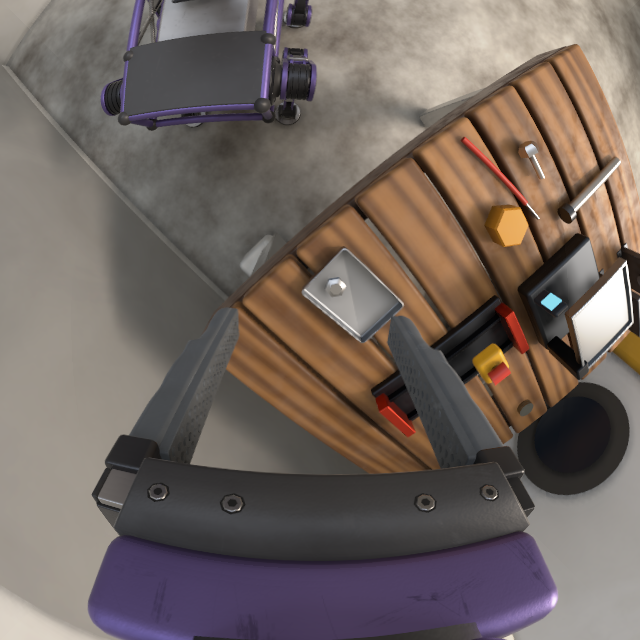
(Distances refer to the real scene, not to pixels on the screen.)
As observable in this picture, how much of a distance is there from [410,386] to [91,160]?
147.7 centimetres

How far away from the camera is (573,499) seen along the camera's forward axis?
0.556 meters

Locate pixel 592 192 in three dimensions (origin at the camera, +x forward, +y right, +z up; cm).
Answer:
(37.8, 47.8, 22.4)

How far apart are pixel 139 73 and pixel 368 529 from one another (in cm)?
77.2

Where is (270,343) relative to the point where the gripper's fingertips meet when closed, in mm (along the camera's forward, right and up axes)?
(331, -76, -34)

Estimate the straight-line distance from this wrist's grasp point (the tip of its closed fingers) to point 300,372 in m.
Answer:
0.371

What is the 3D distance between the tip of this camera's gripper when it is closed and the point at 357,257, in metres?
0.297

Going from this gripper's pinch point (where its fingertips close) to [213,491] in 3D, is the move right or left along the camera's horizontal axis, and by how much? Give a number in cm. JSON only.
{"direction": "left", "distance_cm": 1.8}

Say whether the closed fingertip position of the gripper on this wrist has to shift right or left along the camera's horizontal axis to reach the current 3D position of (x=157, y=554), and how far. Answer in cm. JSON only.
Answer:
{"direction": "left", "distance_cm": 2.4}

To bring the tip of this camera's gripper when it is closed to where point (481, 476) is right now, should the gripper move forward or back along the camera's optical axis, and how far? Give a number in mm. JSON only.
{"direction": "back", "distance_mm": 110}

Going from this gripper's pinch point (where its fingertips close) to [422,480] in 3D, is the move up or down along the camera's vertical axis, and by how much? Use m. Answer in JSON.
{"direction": "down", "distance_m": 0.030}

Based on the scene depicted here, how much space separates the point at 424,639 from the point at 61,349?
2.296 ft

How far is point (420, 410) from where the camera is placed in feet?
0.377

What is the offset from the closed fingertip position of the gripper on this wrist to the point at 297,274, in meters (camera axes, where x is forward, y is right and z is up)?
(0.283, -0.029, 0.069)

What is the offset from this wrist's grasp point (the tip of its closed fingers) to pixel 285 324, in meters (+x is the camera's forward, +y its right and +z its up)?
(0.318, -0.050, -0.004)

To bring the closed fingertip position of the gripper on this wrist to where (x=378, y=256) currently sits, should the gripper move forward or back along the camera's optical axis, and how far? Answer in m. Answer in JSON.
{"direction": "forward", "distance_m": 0.277}

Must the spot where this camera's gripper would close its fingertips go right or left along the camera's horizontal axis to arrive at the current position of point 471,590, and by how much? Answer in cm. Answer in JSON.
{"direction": "right", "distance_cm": 2.7}

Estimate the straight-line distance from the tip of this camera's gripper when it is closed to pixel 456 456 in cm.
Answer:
10.3

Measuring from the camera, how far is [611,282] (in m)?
0.346

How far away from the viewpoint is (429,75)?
0.919m
